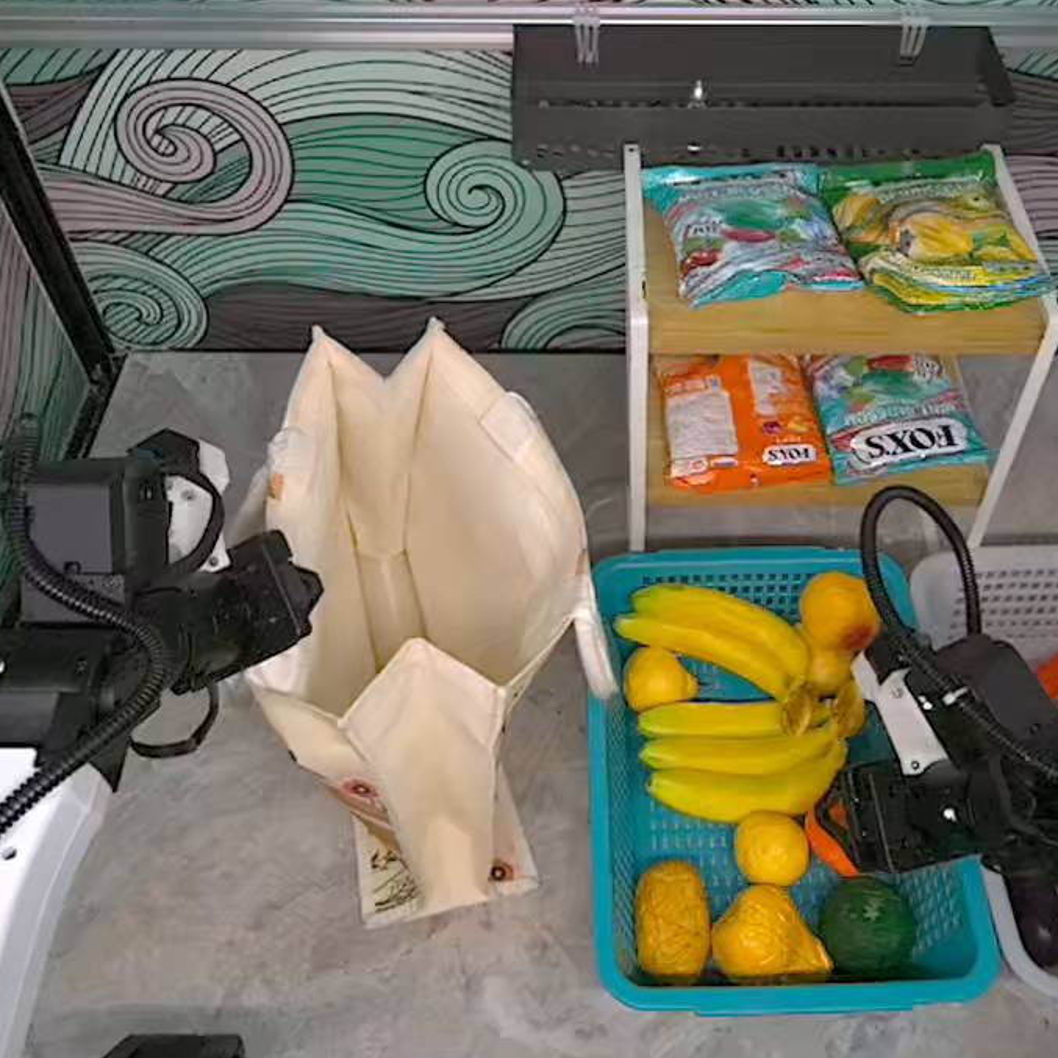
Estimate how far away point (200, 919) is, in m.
0.859
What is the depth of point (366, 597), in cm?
98.4
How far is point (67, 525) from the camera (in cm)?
53.9
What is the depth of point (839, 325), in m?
0.803
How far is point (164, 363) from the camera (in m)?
1.225
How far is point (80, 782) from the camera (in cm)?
46.3
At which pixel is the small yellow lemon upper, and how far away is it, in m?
(654, 679), 0.939 m
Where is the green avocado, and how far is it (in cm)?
(866, 927), 80.0 cm
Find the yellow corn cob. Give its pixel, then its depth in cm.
(674, 918), 80.8 cm
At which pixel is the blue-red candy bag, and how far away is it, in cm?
(732, 233), 79.3 cm
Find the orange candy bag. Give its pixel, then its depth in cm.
(730, 421), 93.3 cm
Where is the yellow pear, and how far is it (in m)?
(763, 940), 0.786 m
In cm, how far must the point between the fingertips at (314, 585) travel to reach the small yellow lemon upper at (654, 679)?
31.6
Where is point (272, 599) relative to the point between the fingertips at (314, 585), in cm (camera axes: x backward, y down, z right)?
10.8, -0.5, 0.2
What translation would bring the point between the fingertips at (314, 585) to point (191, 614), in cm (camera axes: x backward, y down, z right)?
14.6, -0.2, -3.1
